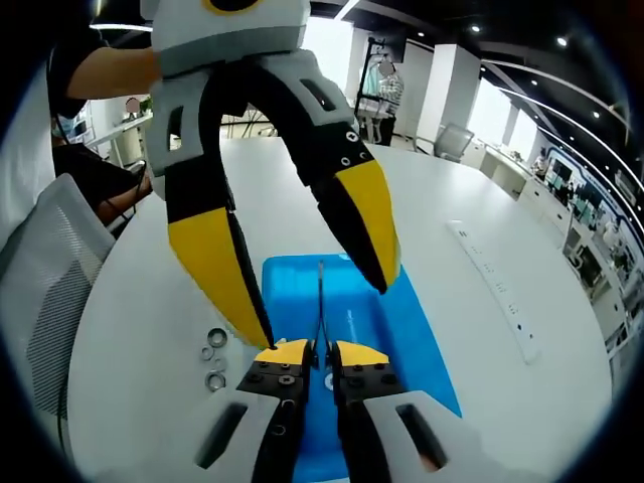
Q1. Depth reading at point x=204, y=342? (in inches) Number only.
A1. 6

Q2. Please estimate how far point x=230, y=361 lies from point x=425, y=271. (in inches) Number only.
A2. 10

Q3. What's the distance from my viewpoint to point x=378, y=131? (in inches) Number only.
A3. 84

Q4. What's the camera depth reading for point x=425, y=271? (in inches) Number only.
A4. 10

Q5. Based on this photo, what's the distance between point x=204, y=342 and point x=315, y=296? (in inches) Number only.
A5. 5

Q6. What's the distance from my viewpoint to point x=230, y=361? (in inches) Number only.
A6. 6

